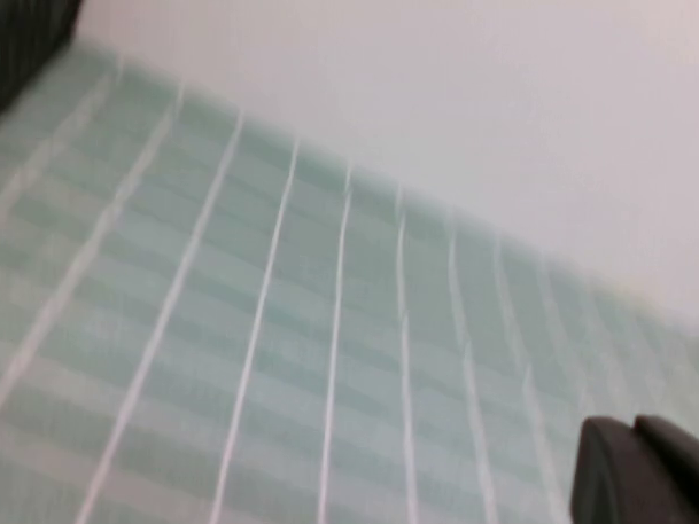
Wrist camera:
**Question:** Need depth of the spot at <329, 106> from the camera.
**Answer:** approx. 54.4 cm

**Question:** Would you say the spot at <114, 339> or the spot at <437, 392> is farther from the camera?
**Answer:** the spot at <437, 392>

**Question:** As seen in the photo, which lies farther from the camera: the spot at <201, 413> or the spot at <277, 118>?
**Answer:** the spot at <277, 118>

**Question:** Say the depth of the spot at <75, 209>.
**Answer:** approx. 39.2 cm

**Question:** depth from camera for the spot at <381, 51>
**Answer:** approx. 51.9 cm

